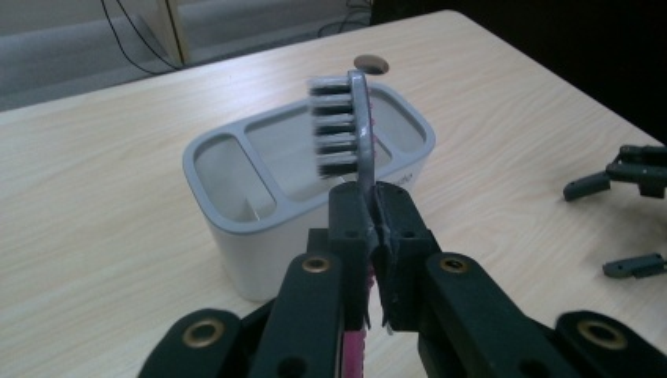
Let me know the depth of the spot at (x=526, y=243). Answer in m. 0.316 metres
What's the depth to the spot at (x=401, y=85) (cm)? 44.9 centimetres
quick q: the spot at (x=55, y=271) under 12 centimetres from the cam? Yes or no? no
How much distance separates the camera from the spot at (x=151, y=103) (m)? 0.376 metres
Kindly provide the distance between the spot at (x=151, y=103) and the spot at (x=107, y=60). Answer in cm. 134.1 centimetres
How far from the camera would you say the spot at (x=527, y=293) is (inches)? 11.2 inches
